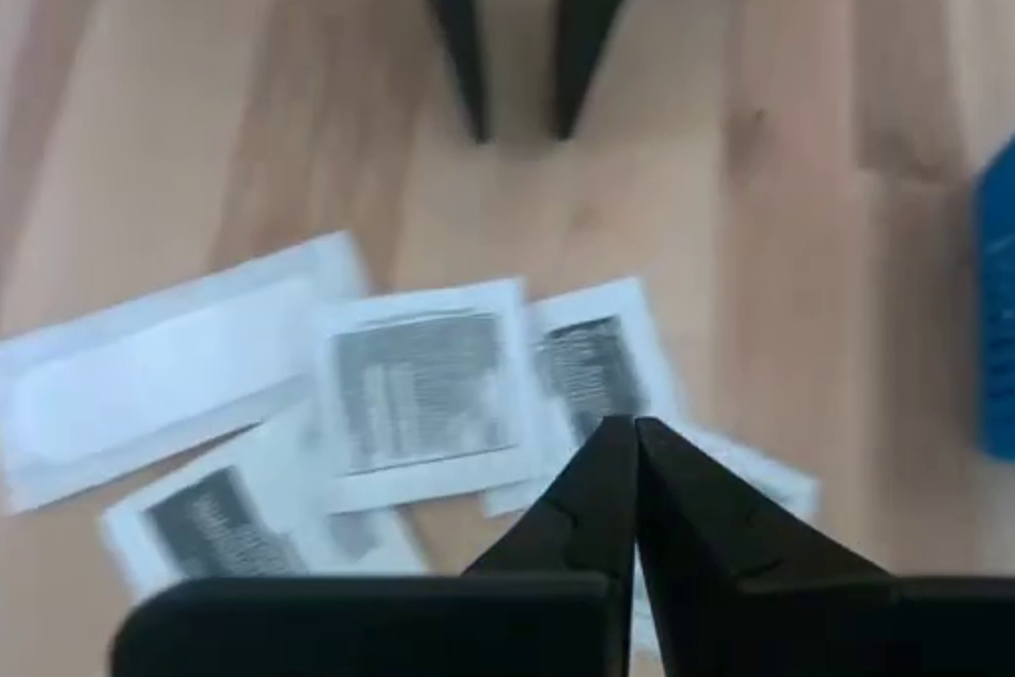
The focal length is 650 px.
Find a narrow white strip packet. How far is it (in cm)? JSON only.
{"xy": [136, 381], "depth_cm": 15.1}
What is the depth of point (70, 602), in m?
0.14
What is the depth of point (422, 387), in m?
0.16
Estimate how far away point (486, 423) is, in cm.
16.2
